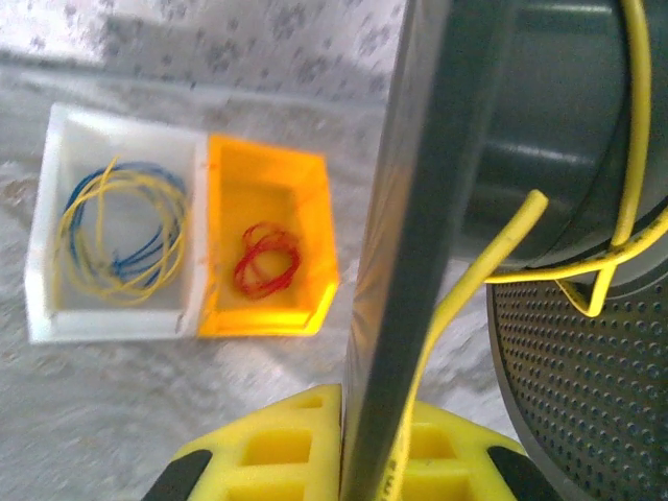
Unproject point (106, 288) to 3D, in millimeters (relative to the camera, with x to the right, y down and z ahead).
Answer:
(-199, 32, 348)

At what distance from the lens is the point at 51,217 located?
0.298 metres

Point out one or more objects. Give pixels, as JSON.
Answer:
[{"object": "small red wire coil", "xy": [251, 261]}]

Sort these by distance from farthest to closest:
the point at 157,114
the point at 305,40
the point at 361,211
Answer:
the point at 361,211, the point at 305,40, the point at 157,114

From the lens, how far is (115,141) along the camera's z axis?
35.1 centimetres

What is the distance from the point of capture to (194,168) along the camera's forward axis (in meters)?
0.362

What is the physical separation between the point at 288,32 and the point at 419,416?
47.9 centimetres

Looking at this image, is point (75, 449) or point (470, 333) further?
point (470, 333)

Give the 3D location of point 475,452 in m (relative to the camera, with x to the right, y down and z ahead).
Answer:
(0.021, 0.031, 0.062)

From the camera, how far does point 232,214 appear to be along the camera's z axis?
44.0cm

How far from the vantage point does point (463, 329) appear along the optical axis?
0.558 meters

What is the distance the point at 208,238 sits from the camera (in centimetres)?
34.5

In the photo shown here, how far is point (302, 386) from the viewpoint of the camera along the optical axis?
0.426 m

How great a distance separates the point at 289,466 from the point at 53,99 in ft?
1.537

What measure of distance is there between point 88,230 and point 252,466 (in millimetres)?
361

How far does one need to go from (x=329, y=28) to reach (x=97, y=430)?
464mm

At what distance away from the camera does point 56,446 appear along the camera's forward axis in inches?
12.48

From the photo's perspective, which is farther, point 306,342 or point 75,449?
point 306,342
